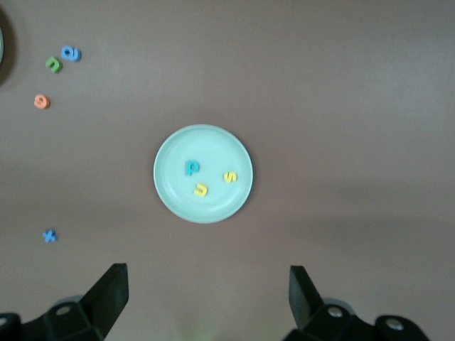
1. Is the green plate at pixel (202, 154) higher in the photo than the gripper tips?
Yes.
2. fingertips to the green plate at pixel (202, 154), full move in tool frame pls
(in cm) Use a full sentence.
Measured from the fingertips in the gripper frame, the green plate at pixel (202, 154) lies 3.9 cm to the left, 4.8 cm up and 40.5 cm forward.
